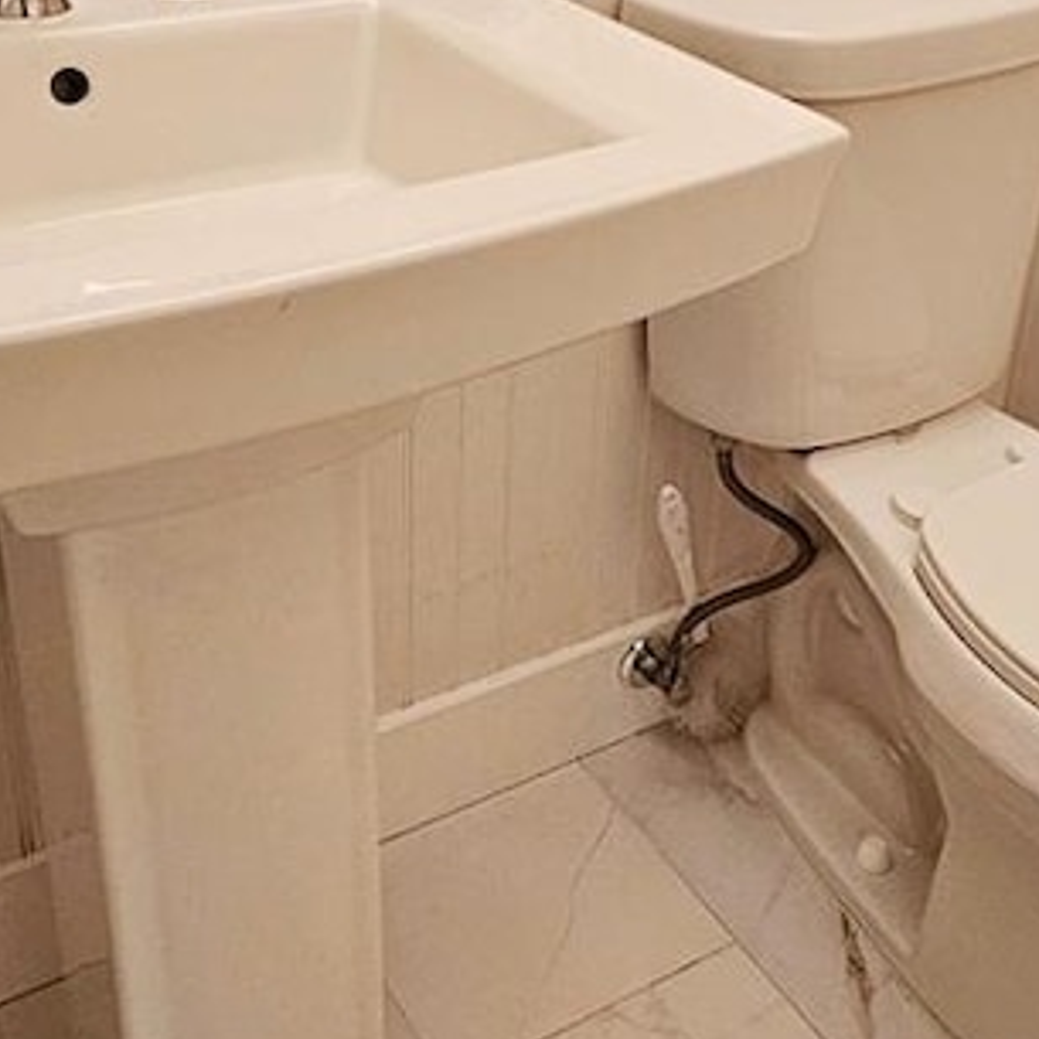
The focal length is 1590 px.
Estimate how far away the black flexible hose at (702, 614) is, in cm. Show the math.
Endpoints: (734, 450), (629, 687)
Physical size ≈ 24.1 cm
Size in the image = √((734 - 629)² + (687 - 450)²) = 259 px
Depth = focal length × physical size / size in the image = 1590 × 24.1 / 259 = 147.9 cm
